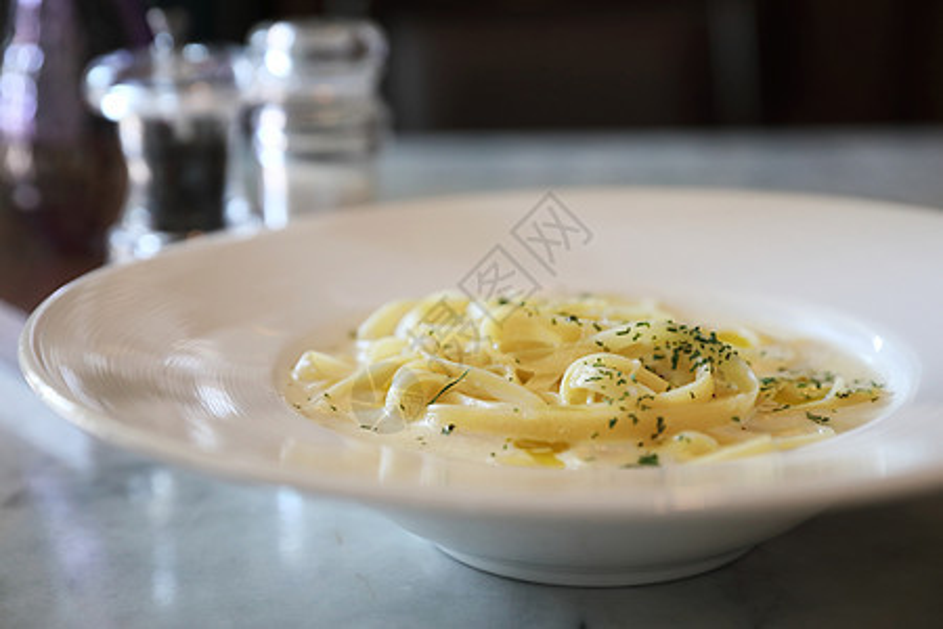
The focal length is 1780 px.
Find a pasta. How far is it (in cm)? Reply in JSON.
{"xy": [579, 384], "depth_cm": 43.1}
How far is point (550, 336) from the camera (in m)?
0.46
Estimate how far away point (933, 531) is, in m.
0.43
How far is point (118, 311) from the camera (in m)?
0.46
